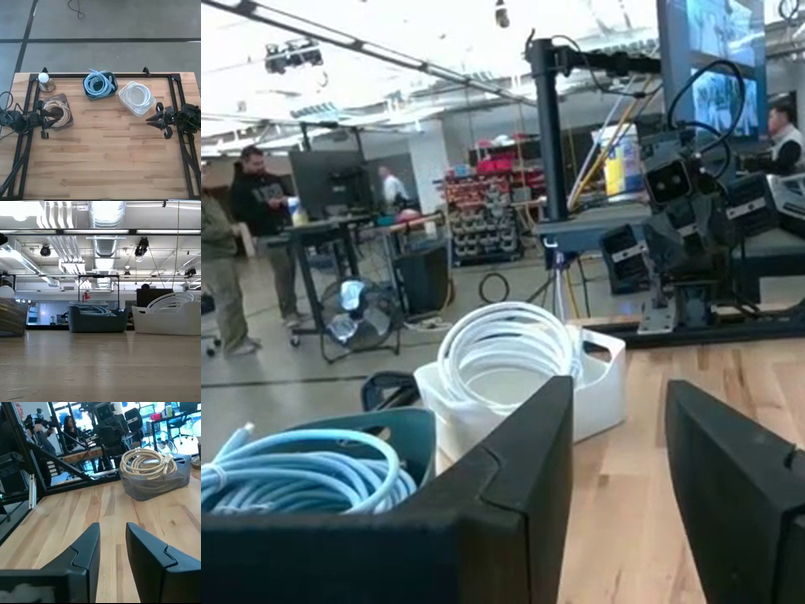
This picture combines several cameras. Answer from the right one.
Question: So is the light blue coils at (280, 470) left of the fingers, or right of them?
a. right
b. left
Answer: b.

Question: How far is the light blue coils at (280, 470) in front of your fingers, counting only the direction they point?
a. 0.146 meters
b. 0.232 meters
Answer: b.

